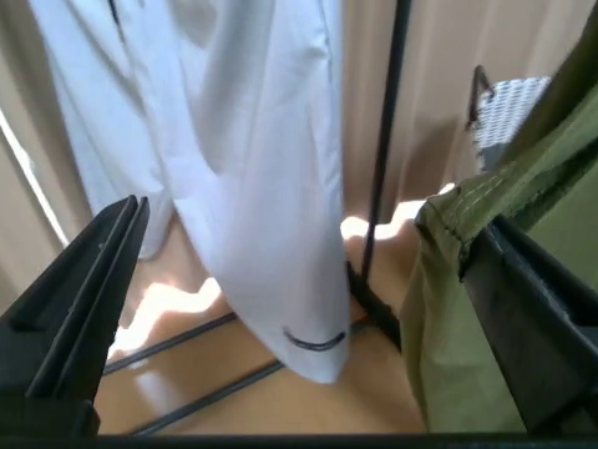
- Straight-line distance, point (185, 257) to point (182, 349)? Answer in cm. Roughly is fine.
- 21 centimetres
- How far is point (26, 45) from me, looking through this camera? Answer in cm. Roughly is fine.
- 53 centimetres
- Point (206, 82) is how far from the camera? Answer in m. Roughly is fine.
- 0.40 metres
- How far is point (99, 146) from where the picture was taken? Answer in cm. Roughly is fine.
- 61 centimetres
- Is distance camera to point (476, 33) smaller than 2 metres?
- yes
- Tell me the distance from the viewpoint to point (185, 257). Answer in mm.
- 902 millimetres
